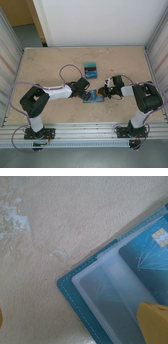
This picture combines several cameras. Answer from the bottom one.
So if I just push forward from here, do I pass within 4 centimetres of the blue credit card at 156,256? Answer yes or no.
No
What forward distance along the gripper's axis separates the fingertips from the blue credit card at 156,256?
0.019 metres
